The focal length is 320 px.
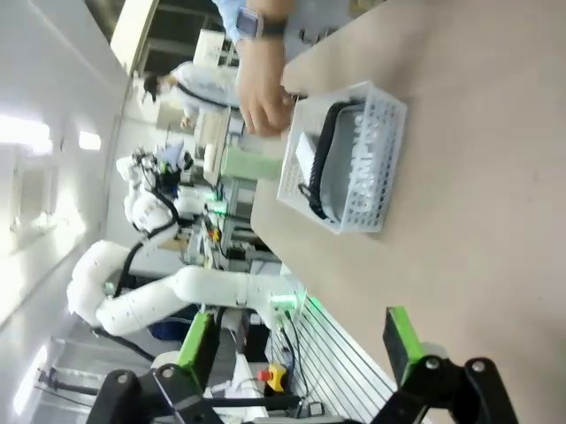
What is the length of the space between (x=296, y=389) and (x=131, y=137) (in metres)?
4.831

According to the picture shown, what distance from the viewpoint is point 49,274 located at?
2.794 meters

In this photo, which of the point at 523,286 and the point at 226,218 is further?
the point at 226,218

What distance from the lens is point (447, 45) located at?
34.6cm

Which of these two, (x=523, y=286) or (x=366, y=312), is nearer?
(x=523, y=286)

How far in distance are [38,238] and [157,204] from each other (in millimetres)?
2354

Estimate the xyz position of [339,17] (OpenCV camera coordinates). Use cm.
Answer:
(50.5, -182.6, 248.2)

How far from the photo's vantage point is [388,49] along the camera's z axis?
1.559ft

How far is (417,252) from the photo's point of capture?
14.74 inches

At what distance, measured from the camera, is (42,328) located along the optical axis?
2.563 meters

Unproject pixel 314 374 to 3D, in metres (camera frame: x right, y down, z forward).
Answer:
(0.088, 0.443, 0.832)

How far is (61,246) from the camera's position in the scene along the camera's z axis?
3041 millimetres

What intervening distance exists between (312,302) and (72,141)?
3331 mm

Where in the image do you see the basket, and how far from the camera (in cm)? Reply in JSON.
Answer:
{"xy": [377, 159], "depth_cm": 42.0}

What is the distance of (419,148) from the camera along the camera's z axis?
391 mm

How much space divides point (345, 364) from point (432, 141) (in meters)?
0.566

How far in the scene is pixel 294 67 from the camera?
3.049ft

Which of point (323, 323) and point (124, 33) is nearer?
point (323, 323)
